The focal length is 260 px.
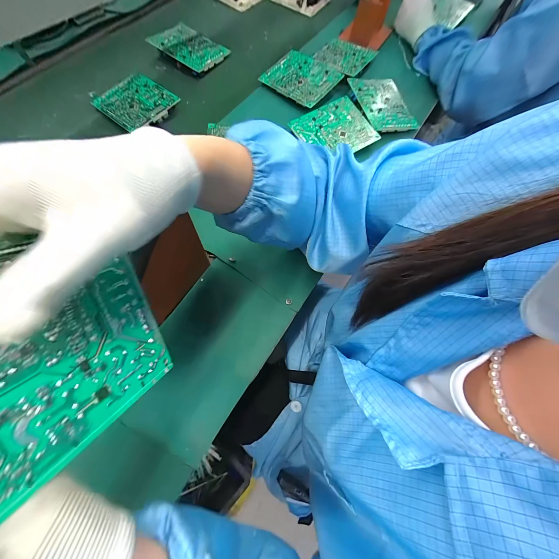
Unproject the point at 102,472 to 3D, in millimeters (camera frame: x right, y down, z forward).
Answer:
(-209, 228, 304)

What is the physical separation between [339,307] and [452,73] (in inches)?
23.26

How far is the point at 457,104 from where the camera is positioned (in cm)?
54.6

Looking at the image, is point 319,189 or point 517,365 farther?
point 319,189

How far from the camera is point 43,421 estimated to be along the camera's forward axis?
0.440ft

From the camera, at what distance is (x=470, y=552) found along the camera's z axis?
123 mm

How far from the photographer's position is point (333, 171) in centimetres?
29.6

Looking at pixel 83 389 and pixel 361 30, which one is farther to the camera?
pixel 361 30

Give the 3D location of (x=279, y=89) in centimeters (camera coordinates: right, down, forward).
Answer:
(0.0, -40.5, 54.9)

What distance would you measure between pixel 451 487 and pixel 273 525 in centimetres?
99.1

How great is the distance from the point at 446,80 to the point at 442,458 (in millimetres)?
706

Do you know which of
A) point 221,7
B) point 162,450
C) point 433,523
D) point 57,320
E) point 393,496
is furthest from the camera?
point 221,7

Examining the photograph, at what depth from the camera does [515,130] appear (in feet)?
0.573

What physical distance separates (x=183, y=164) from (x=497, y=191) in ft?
0.697

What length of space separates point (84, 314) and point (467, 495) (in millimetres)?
234

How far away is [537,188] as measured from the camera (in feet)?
0.545

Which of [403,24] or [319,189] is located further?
[403,24]

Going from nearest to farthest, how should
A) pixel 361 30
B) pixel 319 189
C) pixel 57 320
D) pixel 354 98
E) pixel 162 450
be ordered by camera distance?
1. pixel 57 320
2. pixel 319 189
3. pixel 162 450
4. pixel 354 98
5. pixel 361 30

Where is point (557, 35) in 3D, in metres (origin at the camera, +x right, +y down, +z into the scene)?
(0.463, -0.406, 0.428)

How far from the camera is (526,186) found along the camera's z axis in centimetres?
17.1

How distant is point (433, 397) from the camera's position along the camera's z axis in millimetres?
201

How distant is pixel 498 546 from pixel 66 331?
0.240 meters

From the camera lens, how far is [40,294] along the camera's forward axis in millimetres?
114
